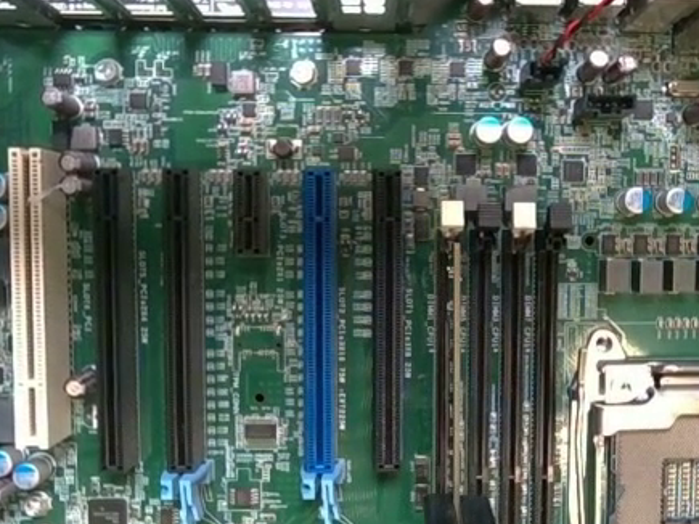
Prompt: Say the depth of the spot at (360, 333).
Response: It's 19.7 centimeters away.

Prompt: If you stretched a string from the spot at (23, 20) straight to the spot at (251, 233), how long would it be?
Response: Estimated: 9.0 centimeters.

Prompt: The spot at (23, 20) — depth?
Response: About 19.4 centimeters from the camera.

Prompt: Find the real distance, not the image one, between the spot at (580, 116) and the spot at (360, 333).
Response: I get 9.5 centimeters.

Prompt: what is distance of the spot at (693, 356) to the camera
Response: Looks like 19.0 centimeters.

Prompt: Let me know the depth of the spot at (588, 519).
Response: Depth: 19.1 centimeters.

